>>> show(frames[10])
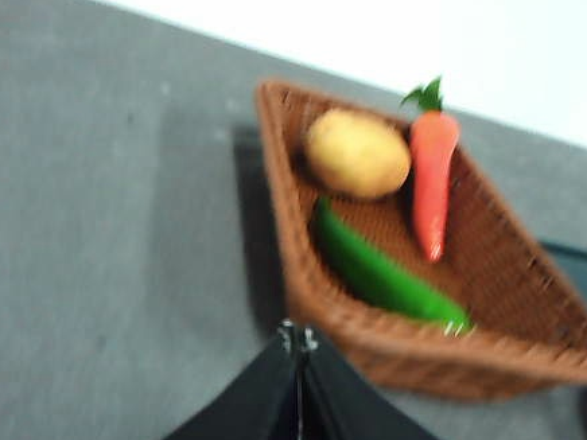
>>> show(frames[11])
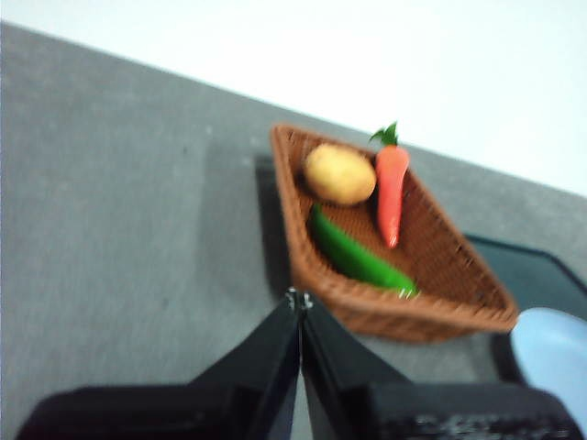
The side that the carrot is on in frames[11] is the right.
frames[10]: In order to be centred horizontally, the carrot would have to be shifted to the left.
